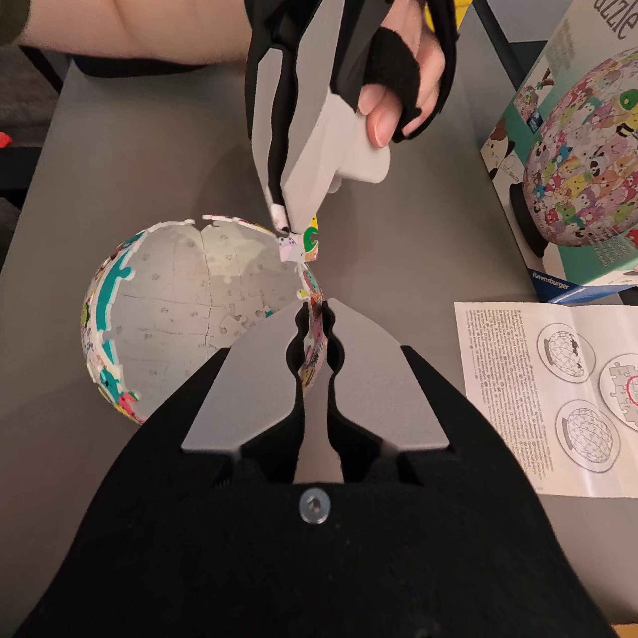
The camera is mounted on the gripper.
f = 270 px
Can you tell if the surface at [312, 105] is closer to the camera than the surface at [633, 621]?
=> yep
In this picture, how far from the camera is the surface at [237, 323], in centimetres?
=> about 13.9 centimeters
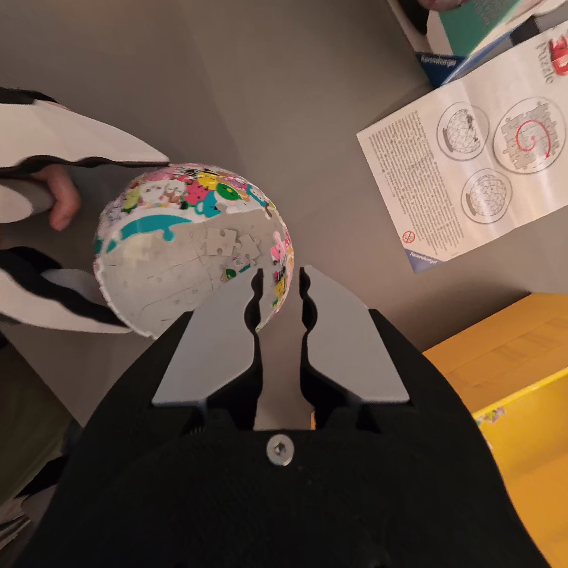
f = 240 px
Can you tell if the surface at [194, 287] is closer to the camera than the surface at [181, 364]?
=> nope
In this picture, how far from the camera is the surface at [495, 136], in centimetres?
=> about 22.3 centimeters
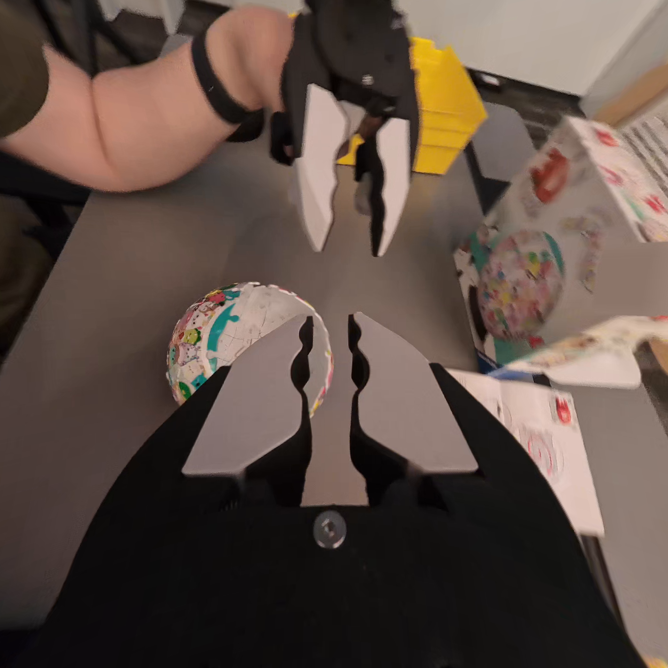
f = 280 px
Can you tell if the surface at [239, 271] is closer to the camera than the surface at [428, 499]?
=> nope
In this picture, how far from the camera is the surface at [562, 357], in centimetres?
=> about 27.7 centimeters
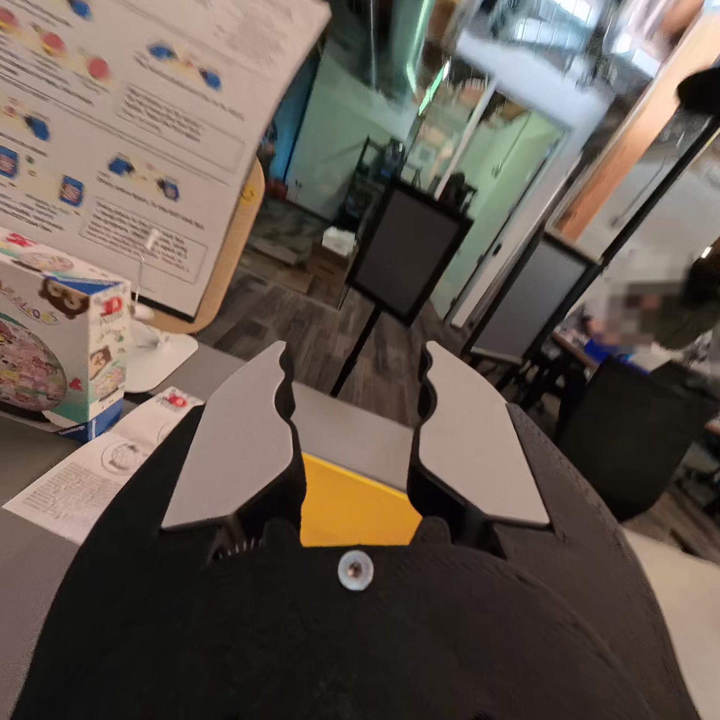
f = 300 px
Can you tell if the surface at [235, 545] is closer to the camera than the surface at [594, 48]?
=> yep
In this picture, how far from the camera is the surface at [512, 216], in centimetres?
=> about 359.7 centimeters
